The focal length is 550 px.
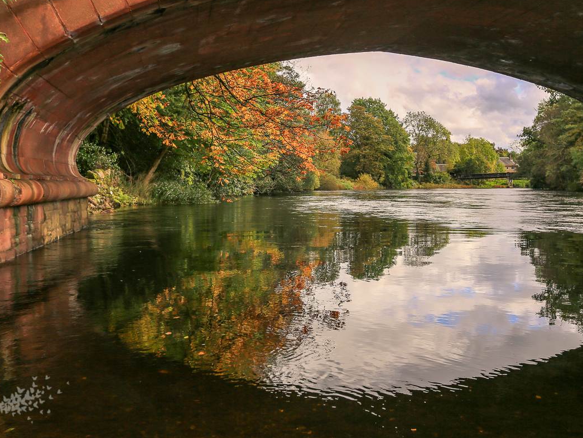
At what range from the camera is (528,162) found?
6504 centimetres

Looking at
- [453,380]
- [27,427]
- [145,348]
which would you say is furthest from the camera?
[145,348]

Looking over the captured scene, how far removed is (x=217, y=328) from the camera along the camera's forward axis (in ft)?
12.4

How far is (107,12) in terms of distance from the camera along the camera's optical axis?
5336mm

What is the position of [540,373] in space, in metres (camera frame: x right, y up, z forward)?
(1.31, -0.81, 2.84)

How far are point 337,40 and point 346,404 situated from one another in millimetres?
7531

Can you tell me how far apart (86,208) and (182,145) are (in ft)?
31.4

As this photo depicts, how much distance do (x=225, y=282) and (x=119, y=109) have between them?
6.54 meters

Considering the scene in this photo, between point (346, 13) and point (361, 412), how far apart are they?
624 centimetres

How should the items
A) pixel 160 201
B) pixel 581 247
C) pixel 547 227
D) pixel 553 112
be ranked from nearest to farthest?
pixel 581 247, pixel 547 227, pixel 160 201, pixel 553 112

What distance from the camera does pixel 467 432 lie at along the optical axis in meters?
2.19

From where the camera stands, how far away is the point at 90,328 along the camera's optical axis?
3790 mm

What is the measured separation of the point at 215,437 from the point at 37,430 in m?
0.71

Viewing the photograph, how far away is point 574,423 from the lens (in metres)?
2.25

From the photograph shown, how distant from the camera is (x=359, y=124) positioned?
7623 centimetres

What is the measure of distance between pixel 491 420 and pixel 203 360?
157cm

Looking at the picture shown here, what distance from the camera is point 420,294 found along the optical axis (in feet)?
15.9

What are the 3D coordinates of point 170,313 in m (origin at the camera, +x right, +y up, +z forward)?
(-0.90, -0.71, 4.22)

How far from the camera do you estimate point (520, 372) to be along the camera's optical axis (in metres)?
2.86

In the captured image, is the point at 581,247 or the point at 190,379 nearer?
the point at 190,379

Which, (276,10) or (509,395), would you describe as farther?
(276,10)

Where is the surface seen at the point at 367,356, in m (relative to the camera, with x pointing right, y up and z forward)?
(0.43, -0.78, 3.14)
